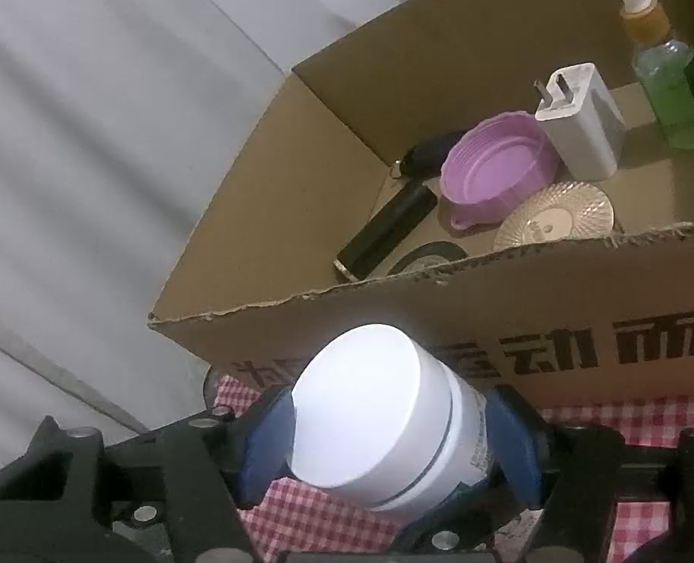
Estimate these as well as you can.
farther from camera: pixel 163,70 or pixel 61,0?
pixel 163,70
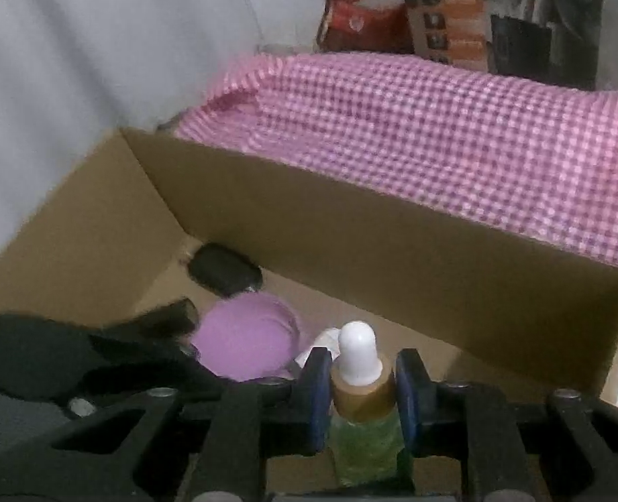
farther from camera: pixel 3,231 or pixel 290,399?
pixel 3,231
